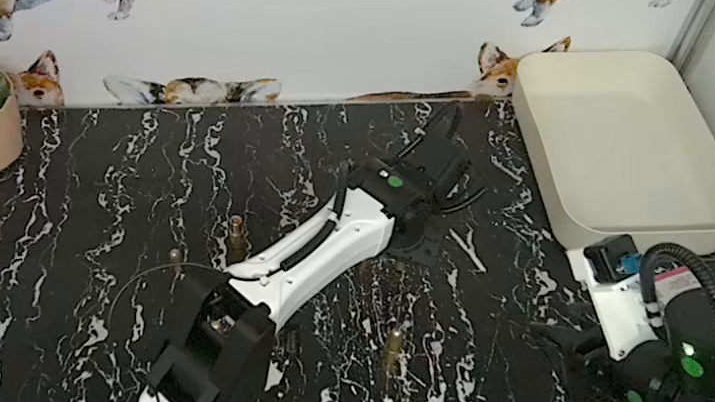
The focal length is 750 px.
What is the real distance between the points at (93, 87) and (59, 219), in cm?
26.4
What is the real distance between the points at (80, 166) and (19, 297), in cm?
23.9
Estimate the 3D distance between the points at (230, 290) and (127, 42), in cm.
64.1
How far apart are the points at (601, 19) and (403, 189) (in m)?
0.614
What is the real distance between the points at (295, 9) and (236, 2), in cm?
9.1
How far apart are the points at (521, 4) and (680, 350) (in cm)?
75.3
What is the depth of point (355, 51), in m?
1.211
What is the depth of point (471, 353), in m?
0.956
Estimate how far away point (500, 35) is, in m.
1.186
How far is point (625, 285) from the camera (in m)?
0.575
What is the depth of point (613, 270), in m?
0.576
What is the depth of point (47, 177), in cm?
115.2
